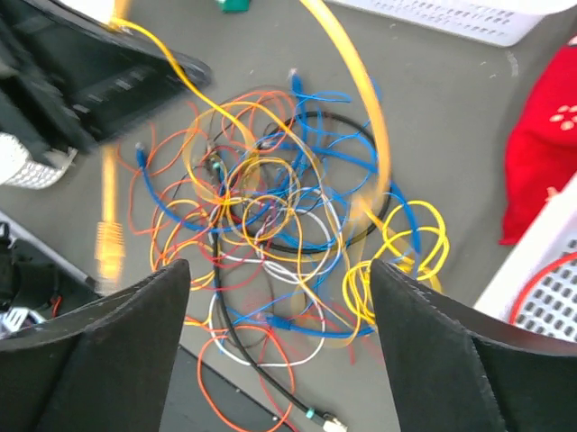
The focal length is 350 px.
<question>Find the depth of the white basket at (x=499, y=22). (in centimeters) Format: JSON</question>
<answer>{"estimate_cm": 37.9}</answer>
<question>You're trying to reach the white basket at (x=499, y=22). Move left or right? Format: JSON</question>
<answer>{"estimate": "right"}</answer>
